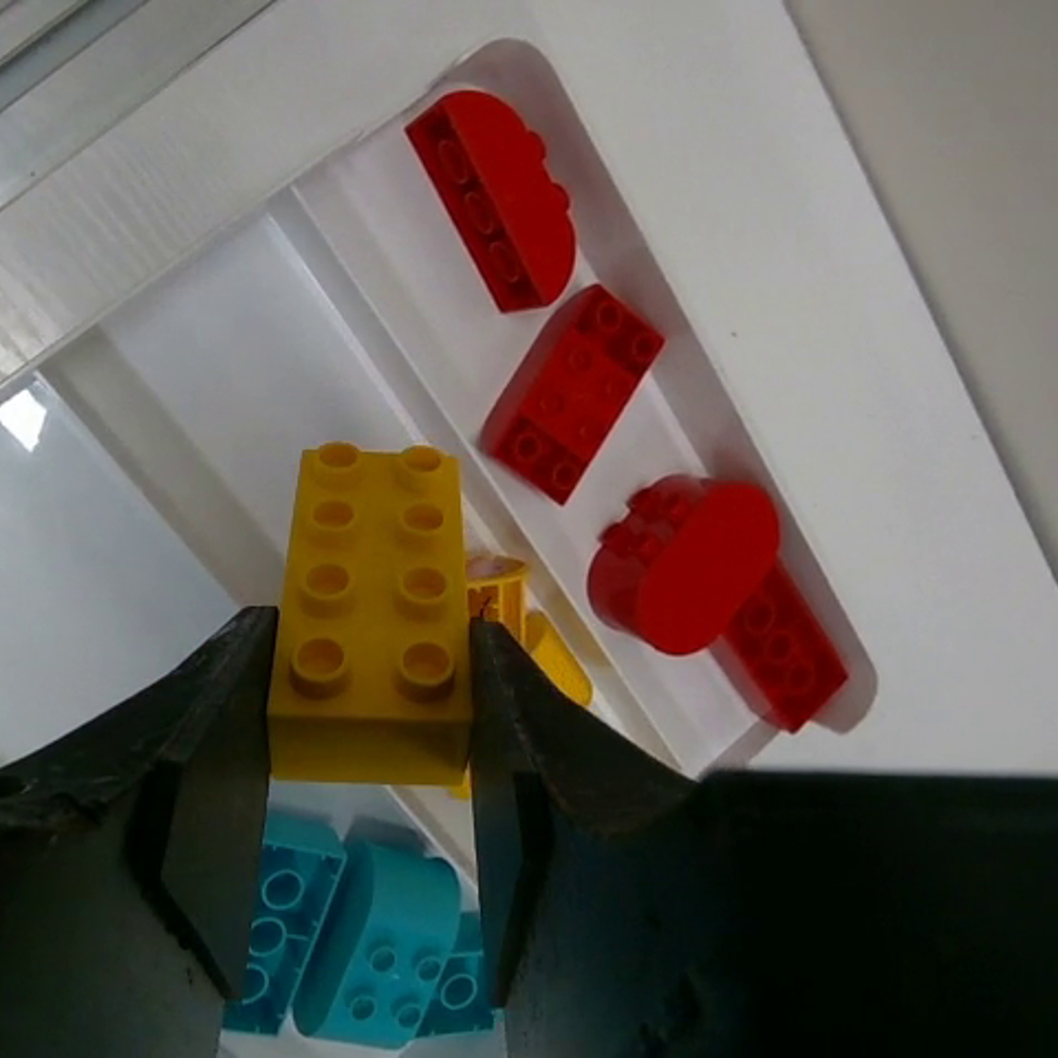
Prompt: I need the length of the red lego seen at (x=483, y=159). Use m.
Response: 0.062 m

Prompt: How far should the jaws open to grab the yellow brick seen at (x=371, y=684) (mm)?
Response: 30 mm

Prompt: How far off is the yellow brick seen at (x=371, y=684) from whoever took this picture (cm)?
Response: 13.3 cm

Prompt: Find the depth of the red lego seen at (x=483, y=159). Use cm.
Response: 23.6 cm

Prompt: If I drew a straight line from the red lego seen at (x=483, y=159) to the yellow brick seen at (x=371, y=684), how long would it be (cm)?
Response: 16.5 cm

